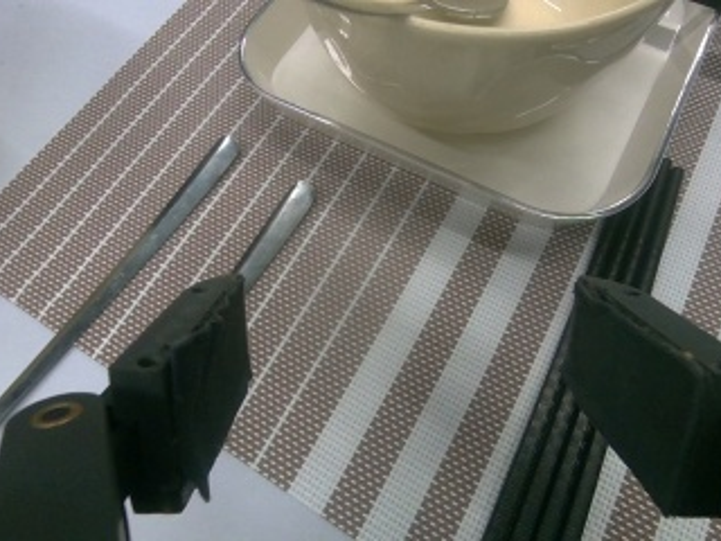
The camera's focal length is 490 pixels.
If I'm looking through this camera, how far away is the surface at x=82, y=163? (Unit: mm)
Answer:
About 188 mm from the camera.
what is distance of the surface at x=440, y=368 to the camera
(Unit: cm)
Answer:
Roughly 14.9 cm.
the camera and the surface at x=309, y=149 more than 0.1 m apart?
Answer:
Yes
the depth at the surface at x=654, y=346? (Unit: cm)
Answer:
Approximately 7.3 cm.
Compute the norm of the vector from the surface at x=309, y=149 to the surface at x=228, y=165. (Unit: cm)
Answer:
Approximately 3.1 cm.
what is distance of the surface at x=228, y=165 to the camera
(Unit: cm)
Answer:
Maybe 18.1 cm.
